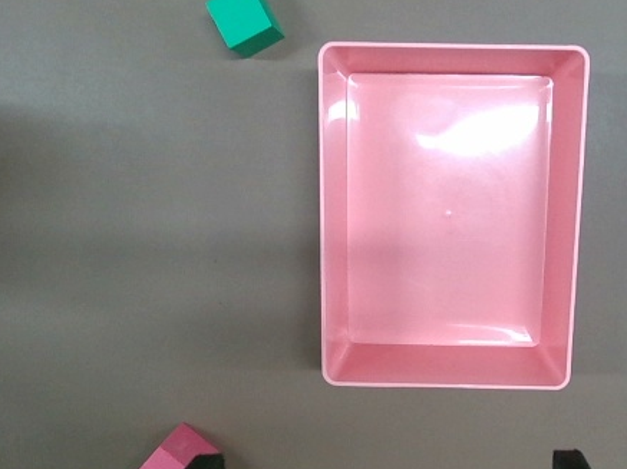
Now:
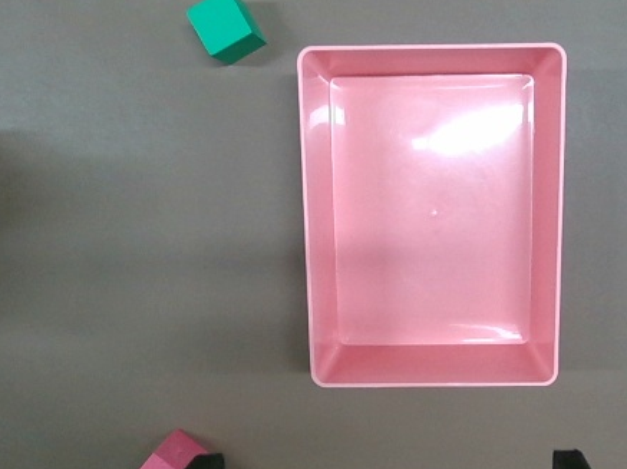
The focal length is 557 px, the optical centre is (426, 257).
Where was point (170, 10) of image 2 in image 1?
[188, 1]
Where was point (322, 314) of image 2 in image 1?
[334, 312]
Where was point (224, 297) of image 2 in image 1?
[234, 292]
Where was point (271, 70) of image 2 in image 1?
[289, 65]
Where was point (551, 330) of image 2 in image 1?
[565, 334]
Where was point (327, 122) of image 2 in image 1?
[344, 118]
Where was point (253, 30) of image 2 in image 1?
[272, 24]
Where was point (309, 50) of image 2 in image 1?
[330, 46]
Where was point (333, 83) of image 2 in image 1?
[351, 80]
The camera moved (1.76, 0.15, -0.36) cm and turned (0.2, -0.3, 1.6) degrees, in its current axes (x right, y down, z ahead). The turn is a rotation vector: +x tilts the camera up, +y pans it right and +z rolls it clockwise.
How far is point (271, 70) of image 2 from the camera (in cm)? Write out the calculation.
Match in image 1: (289, 65)
Lens distortion: small
Without the rotation = (289, 65) rotated by (-0.2, 0.3, -1.6) degrees = (287, 71)
Disparity in x = 287 - 271 = 16 px
Pixels from centre = 287 - 426 = -139 px
Depth = (focal length * move right - pixels from centre * move ahead) / disparity = (557 * 1.76 - (-139) * (-0.36)) / 16 = (980.32 - 50.04) / 16 = 930.28 / 16 = 58.1 cm
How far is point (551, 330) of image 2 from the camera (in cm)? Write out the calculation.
Match in image 1: (565, 334)
Lens distortion: small
Without the rotation = (565, 334) rotated by (-0.2, 0.3, -1.6) degrees = (570, 332)
Disparity in x = 570 - 551 = 19 px
Pixels from centre = 570 - 426 = 144 px
Depth = (focal length * move right - pixels from centre * move ahead) / disparity = (557 * 1.76 - 144 * (-0.36)) / 19 = (980.32 - (-51.84)) / 19 = 1032.16 / 19 = 54.3 cm
